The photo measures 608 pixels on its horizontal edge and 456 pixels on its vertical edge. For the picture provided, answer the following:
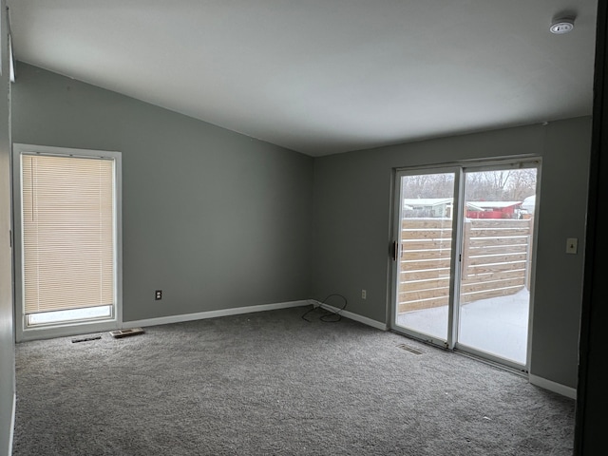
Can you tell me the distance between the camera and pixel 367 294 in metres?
4.97

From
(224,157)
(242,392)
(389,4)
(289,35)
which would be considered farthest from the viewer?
(224,157)

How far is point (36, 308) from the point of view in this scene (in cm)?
414

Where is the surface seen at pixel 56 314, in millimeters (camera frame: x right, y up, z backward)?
(-2658, -934, -4312)

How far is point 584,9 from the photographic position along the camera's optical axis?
1901 mm

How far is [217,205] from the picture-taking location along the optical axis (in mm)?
5047

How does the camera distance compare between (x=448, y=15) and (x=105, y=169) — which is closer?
(x=448, y=15)

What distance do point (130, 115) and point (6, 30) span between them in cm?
196

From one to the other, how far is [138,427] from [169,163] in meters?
2.99

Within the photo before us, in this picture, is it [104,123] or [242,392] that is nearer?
[242,392]

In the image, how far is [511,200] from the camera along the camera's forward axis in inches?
143

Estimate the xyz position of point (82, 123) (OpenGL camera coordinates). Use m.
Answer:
(-2.33, 1.09, -4.23)

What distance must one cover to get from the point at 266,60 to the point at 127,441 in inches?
107

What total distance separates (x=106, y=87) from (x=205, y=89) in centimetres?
127

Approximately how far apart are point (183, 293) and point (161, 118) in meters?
2.08

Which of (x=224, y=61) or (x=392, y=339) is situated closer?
(x=224, y=61)

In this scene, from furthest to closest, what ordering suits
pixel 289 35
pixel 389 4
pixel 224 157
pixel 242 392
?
pixel 224 157
pixel 242 392
pixel 289 35
pixel 389 4

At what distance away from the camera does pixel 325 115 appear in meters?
3.97

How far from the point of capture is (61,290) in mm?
4262

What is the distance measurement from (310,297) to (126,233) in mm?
2707

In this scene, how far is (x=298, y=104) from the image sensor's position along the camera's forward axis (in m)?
3.82

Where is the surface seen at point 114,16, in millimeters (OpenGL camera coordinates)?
(-1271, 1418, -2693)

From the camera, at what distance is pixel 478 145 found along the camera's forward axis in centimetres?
375
